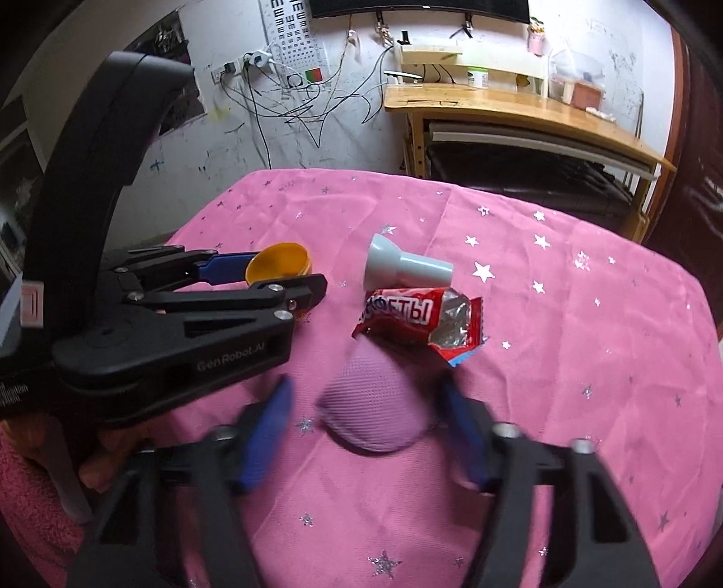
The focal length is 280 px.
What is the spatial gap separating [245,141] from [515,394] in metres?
1.624

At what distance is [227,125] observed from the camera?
1.132 metres

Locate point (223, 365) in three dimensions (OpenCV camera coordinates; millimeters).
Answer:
(-40, 16, 70)

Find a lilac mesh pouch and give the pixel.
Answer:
(373,410)

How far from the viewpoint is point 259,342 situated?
8.2cm

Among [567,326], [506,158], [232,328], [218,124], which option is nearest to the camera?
[232,328]

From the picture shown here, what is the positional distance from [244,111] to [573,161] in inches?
63.96

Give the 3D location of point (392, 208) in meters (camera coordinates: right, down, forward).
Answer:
(0.024, -0.083, 0.220)

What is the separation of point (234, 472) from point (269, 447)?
2.4 centimetres

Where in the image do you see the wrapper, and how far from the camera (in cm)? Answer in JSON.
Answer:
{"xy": [420, 324], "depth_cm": 10.4}

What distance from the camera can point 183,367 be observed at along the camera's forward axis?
2.42 inches

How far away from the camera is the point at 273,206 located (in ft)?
0.825

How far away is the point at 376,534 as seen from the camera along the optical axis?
3.35 inches

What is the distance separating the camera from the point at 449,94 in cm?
66.4

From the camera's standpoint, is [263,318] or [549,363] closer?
[263,318]

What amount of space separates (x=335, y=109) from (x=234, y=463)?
1.426 m

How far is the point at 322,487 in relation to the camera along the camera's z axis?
0.101 meters

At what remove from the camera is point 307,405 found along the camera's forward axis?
0.126m

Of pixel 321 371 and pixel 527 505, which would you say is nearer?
pixel 527 505
